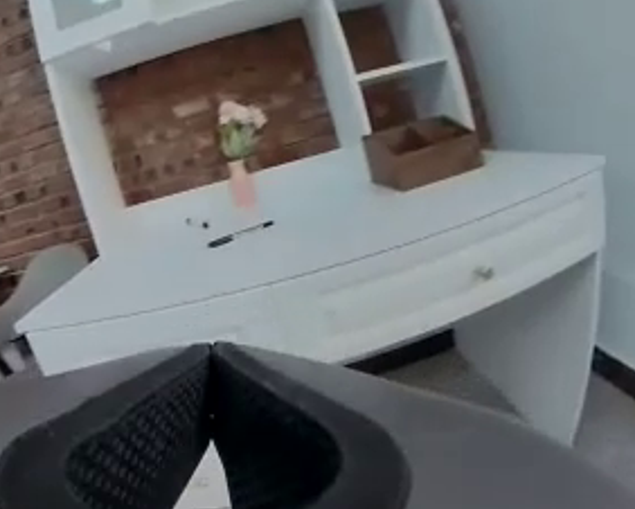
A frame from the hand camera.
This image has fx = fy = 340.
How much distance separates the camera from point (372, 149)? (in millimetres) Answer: Around 743 mm
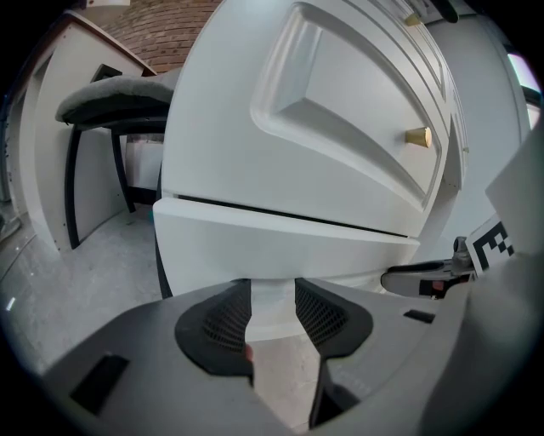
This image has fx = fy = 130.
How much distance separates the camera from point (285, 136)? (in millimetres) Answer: Around 68 mm
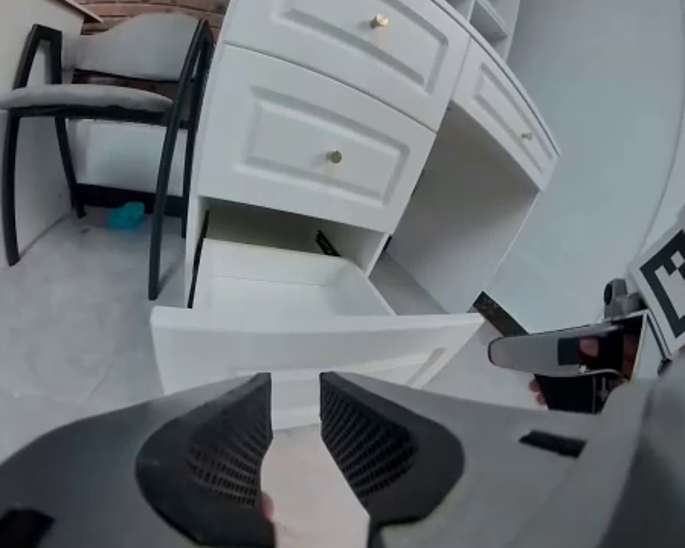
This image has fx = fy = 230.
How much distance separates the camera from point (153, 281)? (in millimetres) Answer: Around 418 mm
